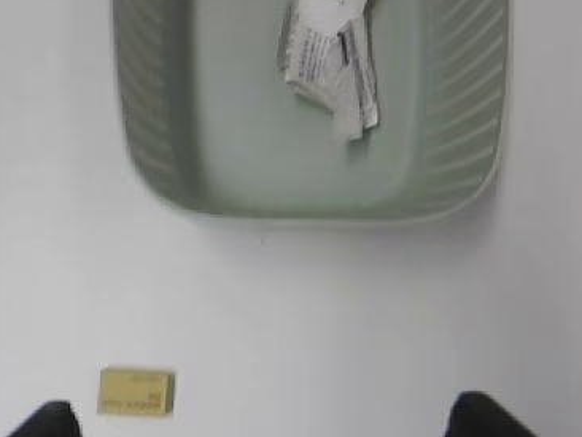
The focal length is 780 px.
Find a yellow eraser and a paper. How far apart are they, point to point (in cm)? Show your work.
Yellow eraser: at (131, 391), depth ≈ 36.7 cm
Paper: at (325, 58), depth ≈ 37.5 cm
Gap across the image ≈ 18.4 cm
Depth gap = 37.5 - 36.7 = 0.8 cm
Straight-line distance = sqrt(gap across the image^2 + depth gap^2) = sqrt(18.4^2 + 0.8^2) = 18.4 cm
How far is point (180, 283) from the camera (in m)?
0.379
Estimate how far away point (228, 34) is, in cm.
38.0
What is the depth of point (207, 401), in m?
0.379
